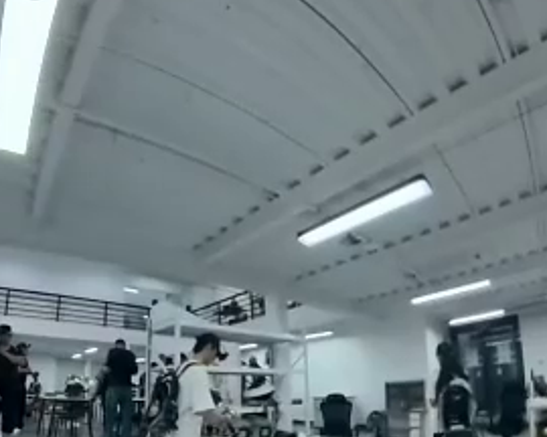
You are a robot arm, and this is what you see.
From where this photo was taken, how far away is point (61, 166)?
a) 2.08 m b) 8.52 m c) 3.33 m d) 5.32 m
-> a
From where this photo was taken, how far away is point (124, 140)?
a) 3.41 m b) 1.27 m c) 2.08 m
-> c
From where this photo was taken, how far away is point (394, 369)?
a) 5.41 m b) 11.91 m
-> a
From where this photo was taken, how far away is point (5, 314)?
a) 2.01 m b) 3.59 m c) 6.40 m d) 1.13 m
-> b
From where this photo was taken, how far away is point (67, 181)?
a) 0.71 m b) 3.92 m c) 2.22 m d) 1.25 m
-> c
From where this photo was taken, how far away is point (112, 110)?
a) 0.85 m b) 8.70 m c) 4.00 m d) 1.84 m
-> d
